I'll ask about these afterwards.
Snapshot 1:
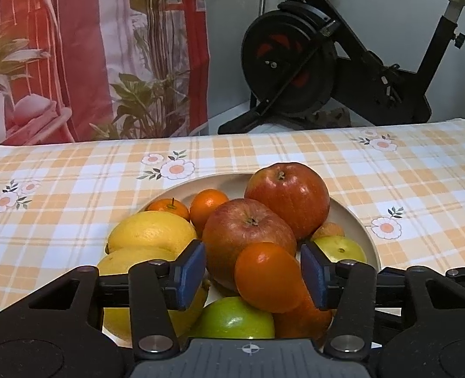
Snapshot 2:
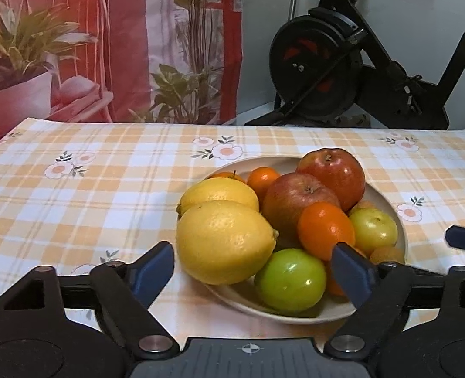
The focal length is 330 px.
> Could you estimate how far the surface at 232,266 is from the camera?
approximately 196 mm
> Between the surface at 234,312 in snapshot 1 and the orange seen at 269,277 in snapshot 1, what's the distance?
approximately 29 mm
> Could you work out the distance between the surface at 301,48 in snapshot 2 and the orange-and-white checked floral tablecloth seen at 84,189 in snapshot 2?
approximately 1226 mm
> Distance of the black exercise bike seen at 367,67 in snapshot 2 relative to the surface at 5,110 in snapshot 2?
approximately 1216 mm
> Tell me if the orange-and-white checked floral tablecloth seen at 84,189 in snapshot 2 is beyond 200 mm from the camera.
yes
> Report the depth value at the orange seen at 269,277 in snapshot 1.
approximately 161 mm
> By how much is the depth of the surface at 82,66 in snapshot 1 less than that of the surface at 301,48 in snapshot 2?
694 mm
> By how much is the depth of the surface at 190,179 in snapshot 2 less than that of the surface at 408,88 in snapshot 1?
616 mm
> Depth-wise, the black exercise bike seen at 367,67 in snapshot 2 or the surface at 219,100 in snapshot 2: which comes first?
the surface at 219,100 in snapshot 2
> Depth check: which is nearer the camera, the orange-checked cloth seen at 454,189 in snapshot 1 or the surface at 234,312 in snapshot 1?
the surface at 234,312 in snapshot 1
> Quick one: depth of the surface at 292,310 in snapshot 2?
approximately 206 mm
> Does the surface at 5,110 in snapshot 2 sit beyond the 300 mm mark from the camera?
yes
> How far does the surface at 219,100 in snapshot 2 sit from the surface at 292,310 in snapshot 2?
approximately 872 mm
